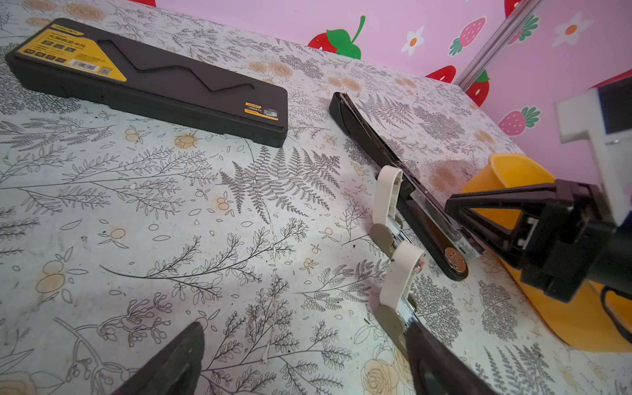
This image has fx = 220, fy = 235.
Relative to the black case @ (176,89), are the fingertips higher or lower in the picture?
The fingertips are lower in the picture.
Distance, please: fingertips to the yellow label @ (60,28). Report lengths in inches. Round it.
Around 14in to the yellow label @ (60,28).
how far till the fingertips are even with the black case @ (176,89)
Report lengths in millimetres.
198mm or so.
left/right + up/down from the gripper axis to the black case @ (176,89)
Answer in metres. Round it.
The gripper should go 0.13m to the left and 0.09m up.
